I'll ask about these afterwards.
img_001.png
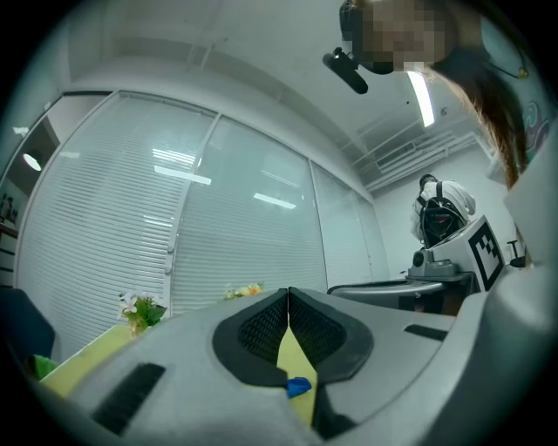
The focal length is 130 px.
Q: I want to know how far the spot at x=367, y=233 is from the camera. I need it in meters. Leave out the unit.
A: 1.9
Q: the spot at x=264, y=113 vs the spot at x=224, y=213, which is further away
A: spot at x=264, y=113
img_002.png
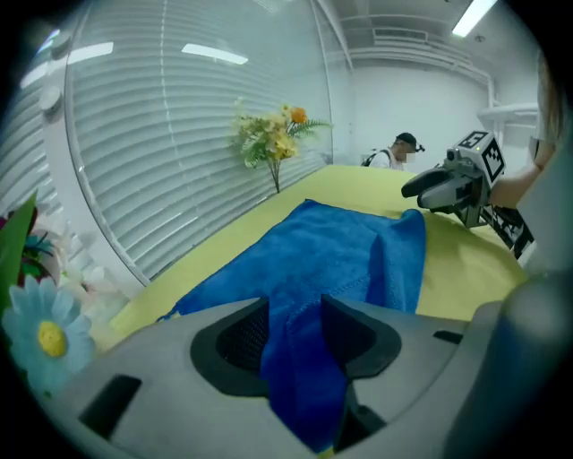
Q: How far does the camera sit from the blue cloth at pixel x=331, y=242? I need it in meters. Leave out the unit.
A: 0.2
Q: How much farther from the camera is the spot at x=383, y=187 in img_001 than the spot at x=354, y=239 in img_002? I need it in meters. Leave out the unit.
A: 2.4
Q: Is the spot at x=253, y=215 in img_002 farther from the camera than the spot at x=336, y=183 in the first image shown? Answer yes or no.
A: No
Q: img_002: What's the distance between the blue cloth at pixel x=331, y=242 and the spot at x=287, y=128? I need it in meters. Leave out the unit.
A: 0.3
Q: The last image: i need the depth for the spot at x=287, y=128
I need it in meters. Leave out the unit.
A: 0.3
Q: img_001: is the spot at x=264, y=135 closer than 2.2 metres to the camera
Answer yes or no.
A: Yes
